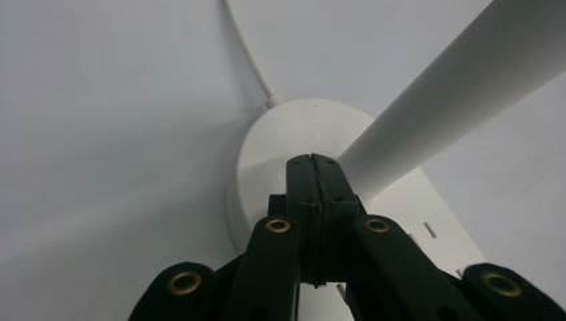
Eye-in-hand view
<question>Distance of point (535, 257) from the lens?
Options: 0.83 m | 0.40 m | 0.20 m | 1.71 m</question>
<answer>0.20 m</answer>
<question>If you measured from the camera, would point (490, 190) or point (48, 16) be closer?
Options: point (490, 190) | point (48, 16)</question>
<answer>point (48, 16)</answer>
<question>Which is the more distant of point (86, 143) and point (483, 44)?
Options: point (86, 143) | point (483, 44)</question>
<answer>point (86, 143)</answer>
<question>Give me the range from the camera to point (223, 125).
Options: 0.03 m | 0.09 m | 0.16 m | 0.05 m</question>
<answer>0.16 m</answer>
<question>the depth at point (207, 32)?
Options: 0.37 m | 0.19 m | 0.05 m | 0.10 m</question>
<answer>0.19 m</answer>
